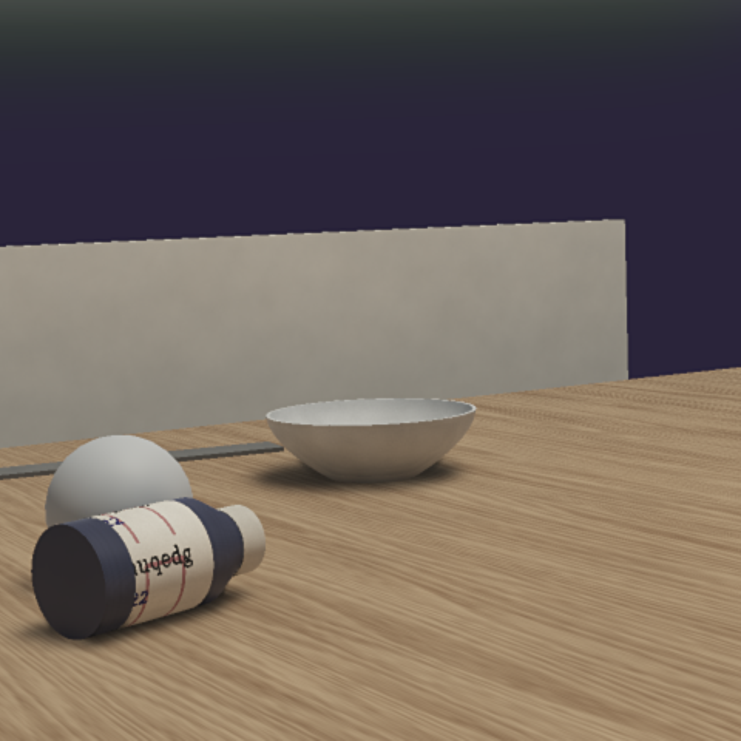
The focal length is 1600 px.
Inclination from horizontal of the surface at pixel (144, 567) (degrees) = 78
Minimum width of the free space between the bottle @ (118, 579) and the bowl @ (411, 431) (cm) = 23.0
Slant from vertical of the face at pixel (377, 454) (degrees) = 43
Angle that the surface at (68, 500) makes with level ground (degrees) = 75
